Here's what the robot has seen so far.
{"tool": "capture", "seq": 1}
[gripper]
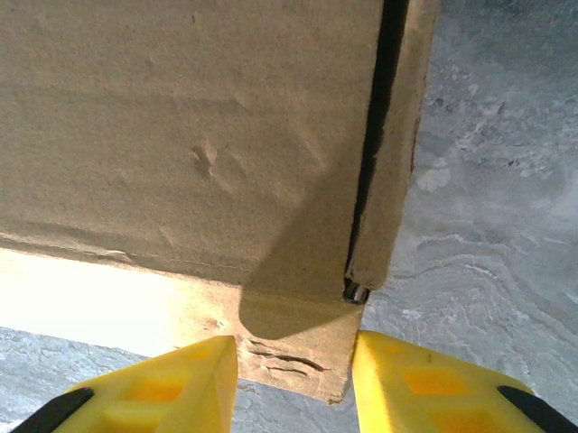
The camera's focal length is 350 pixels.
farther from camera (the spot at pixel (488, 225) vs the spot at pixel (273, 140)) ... The spot at pixel (488, 225)
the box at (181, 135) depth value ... 7.7cm
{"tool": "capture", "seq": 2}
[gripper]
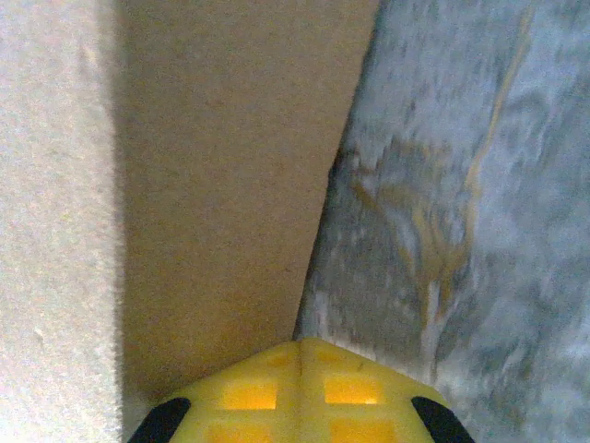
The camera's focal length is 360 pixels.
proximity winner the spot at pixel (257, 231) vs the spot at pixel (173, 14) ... The spot at pixel (173, 14)
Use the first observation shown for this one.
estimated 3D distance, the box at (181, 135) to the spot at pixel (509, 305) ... 12.3cm
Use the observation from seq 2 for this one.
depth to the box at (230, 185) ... 5.8cm
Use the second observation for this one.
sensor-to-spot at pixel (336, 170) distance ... 8.2cm
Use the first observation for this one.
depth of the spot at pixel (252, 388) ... 15.6cm
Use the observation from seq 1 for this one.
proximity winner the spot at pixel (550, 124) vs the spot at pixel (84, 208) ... The spot at pixel (84, 208)
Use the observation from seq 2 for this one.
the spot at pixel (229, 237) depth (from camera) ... 6.3cm
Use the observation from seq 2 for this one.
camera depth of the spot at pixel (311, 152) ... 6.9cm
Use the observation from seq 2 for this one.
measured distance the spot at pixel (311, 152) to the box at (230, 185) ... 1.9cm
